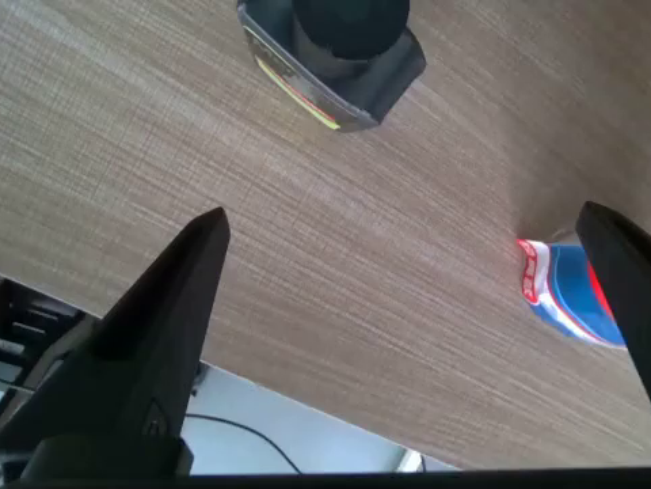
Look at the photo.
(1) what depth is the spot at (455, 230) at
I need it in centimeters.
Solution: About 25.8 centimeters.
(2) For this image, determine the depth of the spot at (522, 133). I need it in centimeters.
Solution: About 25.3 centimeters.
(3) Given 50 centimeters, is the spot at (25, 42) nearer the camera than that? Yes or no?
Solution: Yes.
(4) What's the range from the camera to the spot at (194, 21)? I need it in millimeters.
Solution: About 224 millimeters.
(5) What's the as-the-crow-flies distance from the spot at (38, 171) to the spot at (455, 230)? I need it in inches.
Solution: About 8.7 inches.
